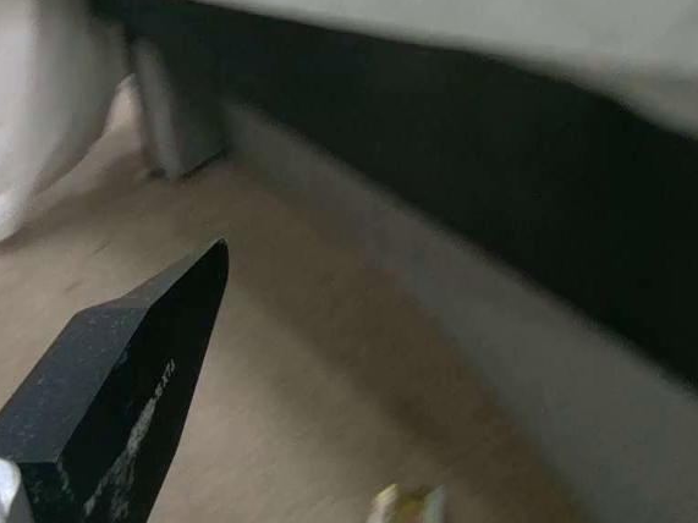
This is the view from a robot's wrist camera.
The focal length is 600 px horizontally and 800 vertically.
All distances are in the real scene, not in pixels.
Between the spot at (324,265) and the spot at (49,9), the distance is 39.1 centimetres.
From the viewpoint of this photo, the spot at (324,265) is 72.3 centimetres away.
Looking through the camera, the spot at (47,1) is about 72.7 centimetres away.
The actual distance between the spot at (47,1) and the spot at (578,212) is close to 65.3 centimetres.
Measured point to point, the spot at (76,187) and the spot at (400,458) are 58.3 centimetres apart.
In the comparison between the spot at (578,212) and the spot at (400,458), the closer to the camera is the spot at (578,212).
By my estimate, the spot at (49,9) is 73.1 centimetres from the camera.
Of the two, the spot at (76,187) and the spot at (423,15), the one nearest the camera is the spot at (423,15).
